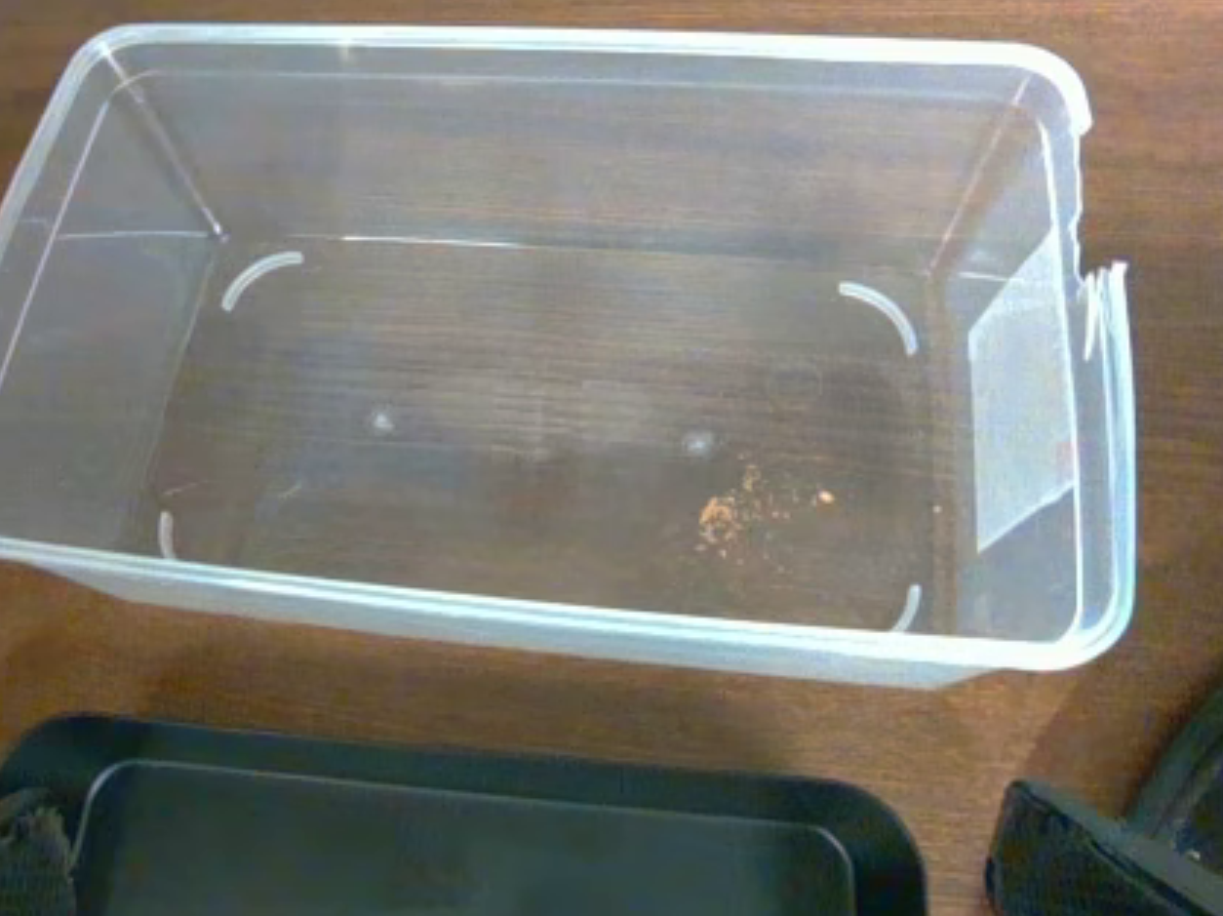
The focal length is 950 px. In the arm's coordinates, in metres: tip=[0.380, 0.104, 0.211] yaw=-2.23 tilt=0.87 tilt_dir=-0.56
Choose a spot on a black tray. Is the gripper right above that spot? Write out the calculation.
Black tray: pixel (323, 882)
Going straight down, the gripper lands at: (611, 885)
Error right in the image ~ -0.091 m
Error up in the image ~ 0.000 m
Image right, in the arm's axes = (cos(yaw), sin(yaw)) = (cos(-2.23), sin(-2.23)) = (-0.612, -0.790)
Image up, in the arm's axes = (-sin(yaw), cos(yaw)) = (0.790, -0.612)
Move = error right * image right + error up * image up = -0.091 * (-0.612, -0.790) + 0.000 * (0.790, -0.612) = (0.056, 0.072) m
Goal = tip + move = (0.380, 0.104) + (0.056, 0.072) = (0.436, 0.176) m
Distance to move = sqrt(0.056**2 + 0.072**2) = 0.091 m
Lined up (within 0.02 m)? 0.091 >= 0.02, so no
